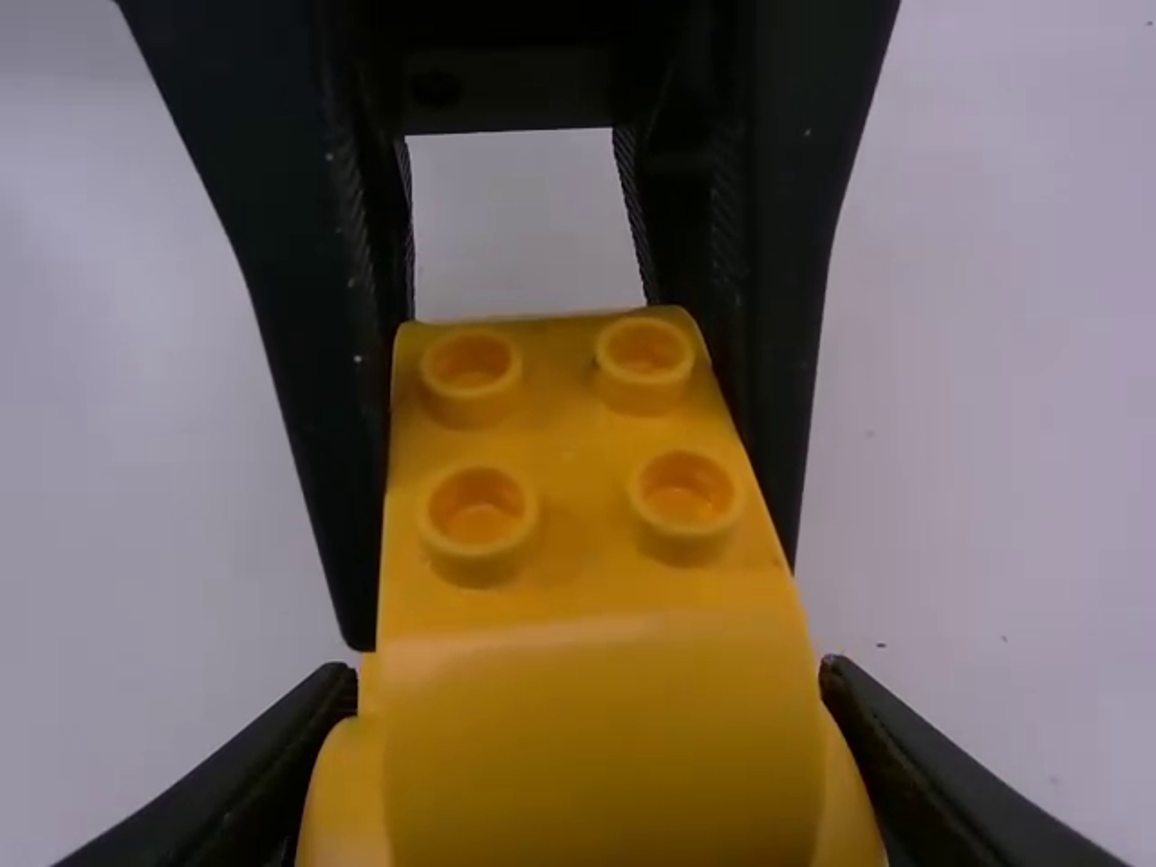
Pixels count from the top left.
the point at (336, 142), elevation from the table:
7.9 cm.
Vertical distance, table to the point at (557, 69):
6.5 cm.
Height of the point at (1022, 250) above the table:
0.0 cm.
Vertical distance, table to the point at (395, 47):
7.0 cm.
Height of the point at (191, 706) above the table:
0.0 cm.
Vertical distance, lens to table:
10.8 cm.
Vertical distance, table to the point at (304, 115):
8.1 cm.
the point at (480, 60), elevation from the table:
6.7 cm.
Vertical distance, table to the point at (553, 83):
6.3 cm.
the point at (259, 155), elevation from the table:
7.8 cm.
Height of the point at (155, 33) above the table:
8.6 cm.
